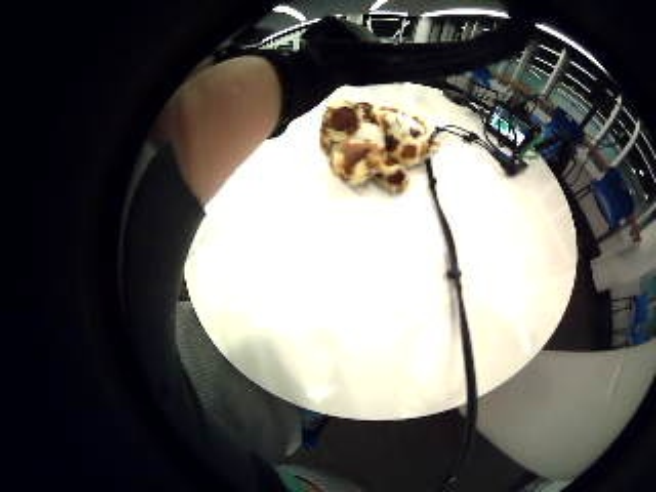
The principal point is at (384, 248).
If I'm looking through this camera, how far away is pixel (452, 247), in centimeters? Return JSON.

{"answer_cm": 17.5}

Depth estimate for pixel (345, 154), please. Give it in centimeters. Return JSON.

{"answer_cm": 18.9}

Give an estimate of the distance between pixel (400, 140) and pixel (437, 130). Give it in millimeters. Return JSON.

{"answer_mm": 139}

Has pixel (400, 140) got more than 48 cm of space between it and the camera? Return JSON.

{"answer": false}

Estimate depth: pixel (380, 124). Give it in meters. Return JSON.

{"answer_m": 0.204}

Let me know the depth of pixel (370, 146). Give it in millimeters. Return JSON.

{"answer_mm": 190}

